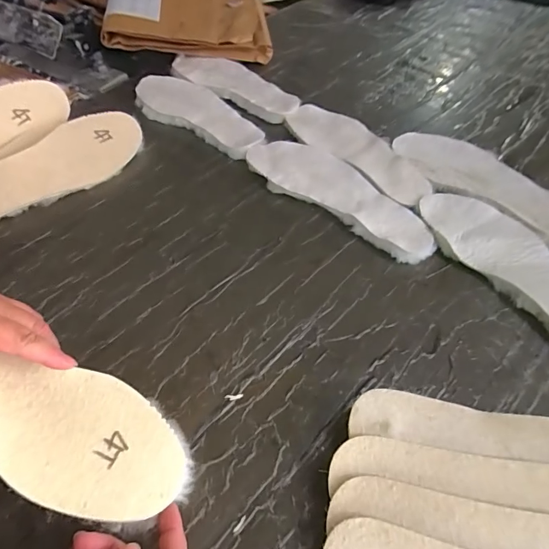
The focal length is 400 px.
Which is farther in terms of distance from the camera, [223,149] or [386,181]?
[223,149]

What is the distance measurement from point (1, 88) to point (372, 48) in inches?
24.68

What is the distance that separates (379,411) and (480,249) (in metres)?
0.233

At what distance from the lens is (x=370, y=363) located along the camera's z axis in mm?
375

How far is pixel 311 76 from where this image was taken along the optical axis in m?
0.709

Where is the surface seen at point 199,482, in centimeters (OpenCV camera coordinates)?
(-5.9, 16.4, 31.2)

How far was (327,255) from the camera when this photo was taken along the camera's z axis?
0.457m

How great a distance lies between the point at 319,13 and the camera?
86.1 centimetres

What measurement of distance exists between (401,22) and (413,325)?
720 mm

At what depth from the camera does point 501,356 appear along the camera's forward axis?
372mm

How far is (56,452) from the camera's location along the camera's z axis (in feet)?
0.924

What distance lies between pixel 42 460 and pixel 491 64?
86.4cm

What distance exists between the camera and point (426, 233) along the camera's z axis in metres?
0.452

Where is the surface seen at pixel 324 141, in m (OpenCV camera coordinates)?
(0.072, -0.191, 0.569)

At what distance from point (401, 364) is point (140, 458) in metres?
0.238

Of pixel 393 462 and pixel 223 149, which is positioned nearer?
pixel 393 462

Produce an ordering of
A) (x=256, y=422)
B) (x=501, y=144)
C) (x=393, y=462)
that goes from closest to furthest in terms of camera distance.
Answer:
(x=393, y=462)
(x=256, y=422)
(x=501, y=144)

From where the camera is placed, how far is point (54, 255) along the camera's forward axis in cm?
46.7

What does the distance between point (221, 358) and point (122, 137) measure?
1.210 ft

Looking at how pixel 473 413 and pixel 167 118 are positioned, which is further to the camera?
pixel 167 118

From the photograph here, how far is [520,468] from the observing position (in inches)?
11.08

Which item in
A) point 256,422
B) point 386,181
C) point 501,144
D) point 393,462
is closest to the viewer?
point 393,462

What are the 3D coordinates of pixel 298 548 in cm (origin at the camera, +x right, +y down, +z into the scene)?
(1.8, 19.8, 28.6)
